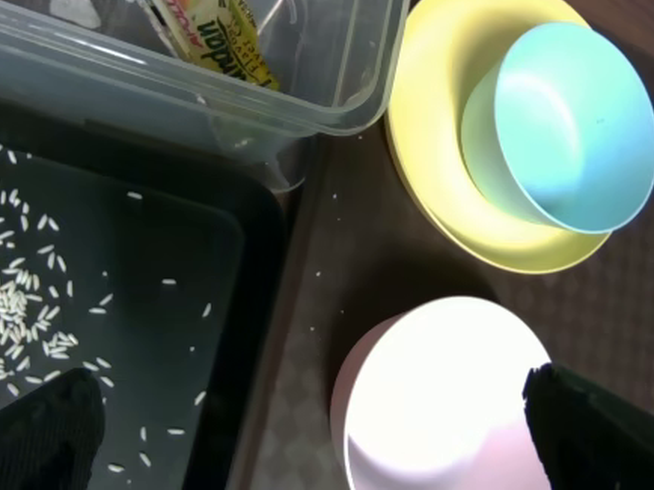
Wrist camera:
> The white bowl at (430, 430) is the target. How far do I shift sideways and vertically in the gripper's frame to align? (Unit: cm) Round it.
The gripper should go 6cm to the right and 15cm down.
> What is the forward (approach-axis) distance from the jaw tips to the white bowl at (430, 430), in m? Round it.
0.12m forward.
